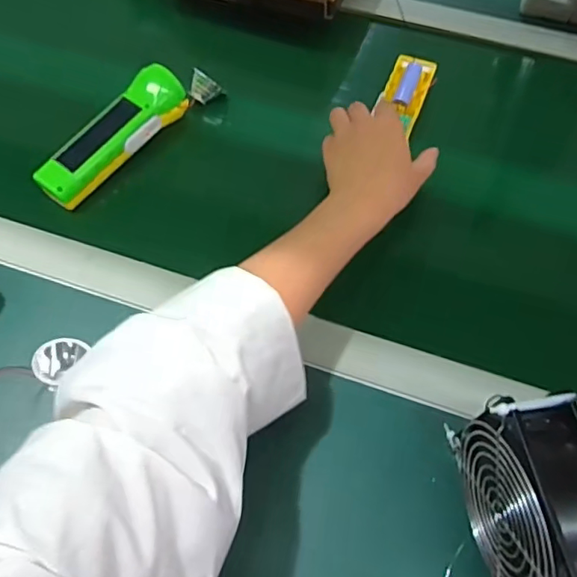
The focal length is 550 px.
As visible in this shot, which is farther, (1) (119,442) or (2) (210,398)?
(2) (210,398)

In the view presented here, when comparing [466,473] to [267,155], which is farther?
[267,155]

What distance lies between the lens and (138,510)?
257 mm

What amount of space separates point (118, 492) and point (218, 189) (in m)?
0.704

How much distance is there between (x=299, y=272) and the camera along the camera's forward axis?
1.282 ft

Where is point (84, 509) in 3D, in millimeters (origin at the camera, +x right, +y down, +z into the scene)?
(-88, 95, 240)

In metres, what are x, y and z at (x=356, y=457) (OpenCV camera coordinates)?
(0.051, 0.127, 0.418)

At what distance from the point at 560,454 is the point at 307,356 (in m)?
0.201

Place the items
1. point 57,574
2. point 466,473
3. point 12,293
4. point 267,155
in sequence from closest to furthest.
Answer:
1. point 57,574
2. point 466,473
3. point 12,293
4. point 267,155

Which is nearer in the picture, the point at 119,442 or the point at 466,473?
the point at 119,442

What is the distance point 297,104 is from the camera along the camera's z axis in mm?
816

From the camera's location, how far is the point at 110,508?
0.813 feet

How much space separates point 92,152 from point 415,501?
16.29 inches

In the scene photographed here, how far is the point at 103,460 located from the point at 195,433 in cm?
4.9

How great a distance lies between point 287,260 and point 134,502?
0.193 metres

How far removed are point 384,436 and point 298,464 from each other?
0.228 ft

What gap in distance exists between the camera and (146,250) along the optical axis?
94.5cm

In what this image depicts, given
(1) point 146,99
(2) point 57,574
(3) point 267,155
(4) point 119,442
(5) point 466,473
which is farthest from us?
(3) point 267,155

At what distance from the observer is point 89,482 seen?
250mm

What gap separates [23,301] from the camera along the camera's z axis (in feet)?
1.568

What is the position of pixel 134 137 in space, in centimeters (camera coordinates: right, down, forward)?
(-15.1, -14.7, 53.3)

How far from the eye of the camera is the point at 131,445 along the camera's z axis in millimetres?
271

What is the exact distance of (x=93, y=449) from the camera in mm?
264
